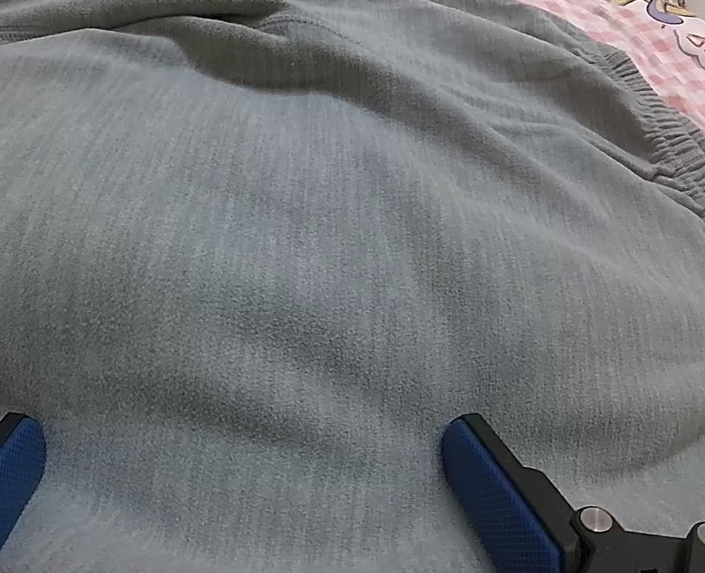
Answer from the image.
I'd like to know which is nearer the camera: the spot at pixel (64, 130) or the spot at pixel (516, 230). It looks like the spot at pixel (64, 130) is nearer.
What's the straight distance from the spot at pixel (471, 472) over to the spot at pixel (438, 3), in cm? They're about 27.7 cm apart.
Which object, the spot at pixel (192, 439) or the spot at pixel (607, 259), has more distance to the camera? My answer is the spot at pixel (607, 259).
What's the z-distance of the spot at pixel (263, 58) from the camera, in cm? Roughly 14.6 cm.
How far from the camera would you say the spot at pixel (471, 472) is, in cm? I'd estimate 9.3 cm.
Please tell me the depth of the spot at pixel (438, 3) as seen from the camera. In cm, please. That's 26.5 cm.
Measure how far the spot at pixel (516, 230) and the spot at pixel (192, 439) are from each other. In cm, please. ~10.0 cm
